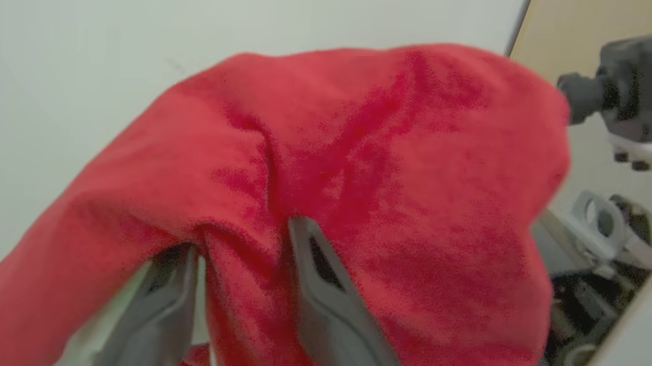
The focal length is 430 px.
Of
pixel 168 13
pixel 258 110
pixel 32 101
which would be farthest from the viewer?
pixel 168 13

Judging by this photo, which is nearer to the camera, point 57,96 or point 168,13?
point 57,96

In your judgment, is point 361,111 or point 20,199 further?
point 20,199

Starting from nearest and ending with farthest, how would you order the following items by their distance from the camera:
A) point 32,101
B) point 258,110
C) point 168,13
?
1. point 258,110
2. point 32,101
3. point 168,13

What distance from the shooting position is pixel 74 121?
0.574 metres

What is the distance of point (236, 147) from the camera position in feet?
0.340

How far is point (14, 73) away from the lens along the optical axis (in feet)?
1.594

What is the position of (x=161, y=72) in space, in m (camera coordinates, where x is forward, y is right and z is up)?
(0.656, -0.259, 0.178)

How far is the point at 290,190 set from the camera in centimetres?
11.0

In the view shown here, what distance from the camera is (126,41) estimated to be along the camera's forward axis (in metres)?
0.591

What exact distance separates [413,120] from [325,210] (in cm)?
3.3

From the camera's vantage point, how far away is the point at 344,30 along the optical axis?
969mm

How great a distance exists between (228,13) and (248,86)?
0.671m

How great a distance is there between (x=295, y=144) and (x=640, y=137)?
113 millimetres

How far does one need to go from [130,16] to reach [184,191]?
600mm

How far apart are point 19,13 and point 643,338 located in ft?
2.037

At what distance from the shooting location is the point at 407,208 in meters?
0.111

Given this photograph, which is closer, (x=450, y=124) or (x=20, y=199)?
(x=450, y=124)

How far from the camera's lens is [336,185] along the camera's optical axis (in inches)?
4.52

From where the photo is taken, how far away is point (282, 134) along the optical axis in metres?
0.109

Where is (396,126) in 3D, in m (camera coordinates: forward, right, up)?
(0.118, 0.018, 0.015)

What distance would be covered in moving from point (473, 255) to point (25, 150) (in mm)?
620

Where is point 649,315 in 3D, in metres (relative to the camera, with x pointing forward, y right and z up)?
(0.132, 0.087, -0.036)
